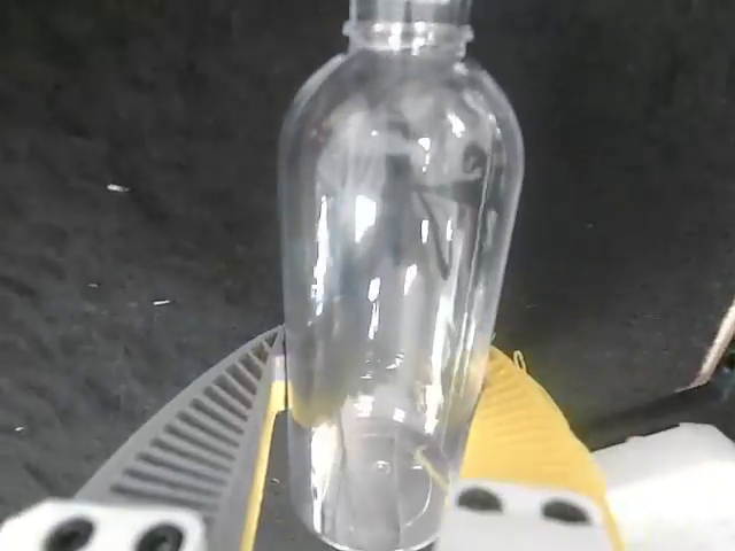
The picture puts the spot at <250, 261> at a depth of 128 millimetres.
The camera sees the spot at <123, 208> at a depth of 125 millimetres.
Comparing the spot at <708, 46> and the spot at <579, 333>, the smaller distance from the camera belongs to the spot at <708, 46>.
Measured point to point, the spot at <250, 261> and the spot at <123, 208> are 32 millimetres apart.
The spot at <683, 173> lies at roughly 118 millimetres from the camera.
